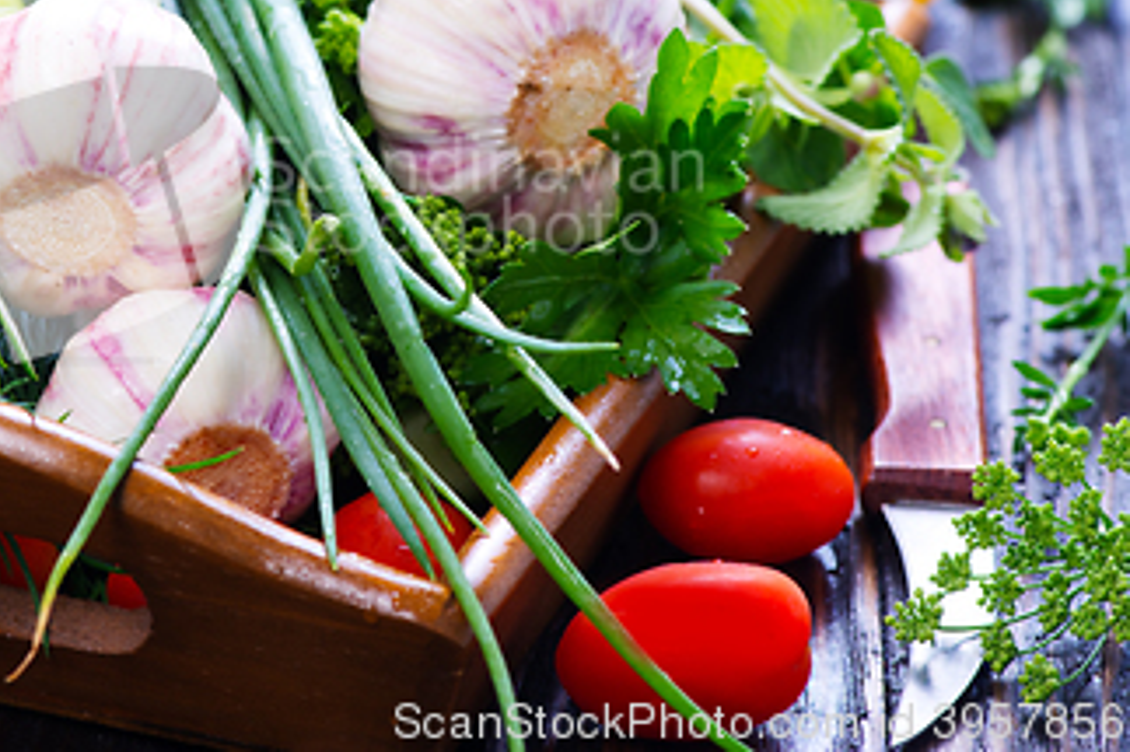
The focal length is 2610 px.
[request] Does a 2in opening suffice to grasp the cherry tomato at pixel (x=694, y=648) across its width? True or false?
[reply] True
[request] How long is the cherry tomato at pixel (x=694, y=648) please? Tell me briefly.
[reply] 1.7in, roughly.
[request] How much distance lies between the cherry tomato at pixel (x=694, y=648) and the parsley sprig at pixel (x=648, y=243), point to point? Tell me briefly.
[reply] Straight line: 2.9in.
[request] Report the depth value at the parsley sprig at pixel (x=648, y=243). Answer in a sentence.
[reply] That's 18.4in.
